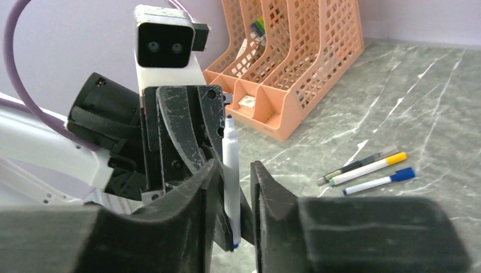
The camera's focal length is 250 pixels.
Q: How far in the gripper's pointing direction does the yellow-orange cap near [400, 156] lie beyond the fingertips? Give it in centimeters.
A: That'd be 14.1 centimeters.
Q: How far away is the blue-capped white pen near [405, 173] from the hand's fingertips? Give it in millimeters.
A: About 325 millimeters from the blue-capped white pen near [405, 173].
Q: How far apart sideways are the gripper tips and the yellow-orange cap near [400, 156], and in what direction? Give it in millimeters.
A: 249 millimeters right to line up with the yellow-orange cap near [400, 156].
